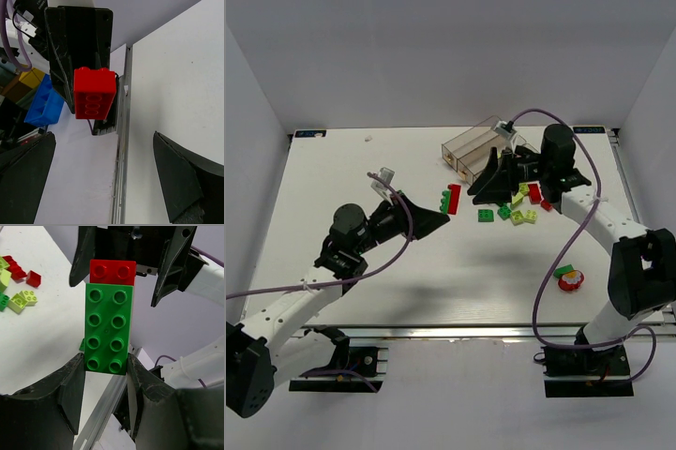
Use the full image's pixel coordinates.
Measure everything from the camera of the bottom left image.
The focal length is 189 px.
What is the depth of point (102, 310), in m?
0.128
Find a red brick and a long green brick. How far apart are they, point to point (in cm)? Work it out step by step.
Red brick: pixel (112, 271), depth ~ 12.9 cm
Long green brick: pixel (107, 330), depth ~ 13.1 cm
Offset in the image plane ~ 4.0 cm
Depth offset = 13.1 - 12.9 = 0.2 cm
Straight-line distance = sqrt(offset in the image plane**2 + depth offset**2) = sqrt(4.0**2 + 0.2**2) = 4.0 cm
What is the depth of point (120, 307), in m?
0.127
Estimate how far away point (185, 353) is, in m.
0.795
